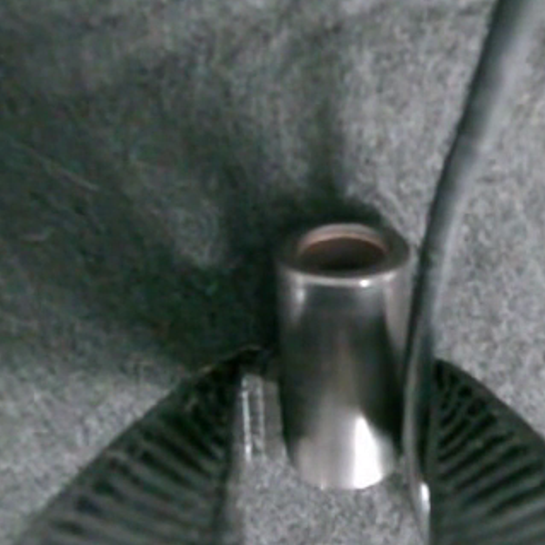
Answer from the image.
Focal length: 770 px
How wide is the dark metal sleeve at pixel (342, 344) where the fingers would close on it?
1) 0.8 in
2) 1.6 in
1) 0.8 in
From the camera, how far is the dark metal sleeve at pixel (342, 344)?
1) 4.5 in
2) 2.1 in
1) 4.5 in
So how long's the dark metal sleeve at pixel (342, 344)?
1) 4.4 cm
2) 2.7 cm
1) 4.4 cm
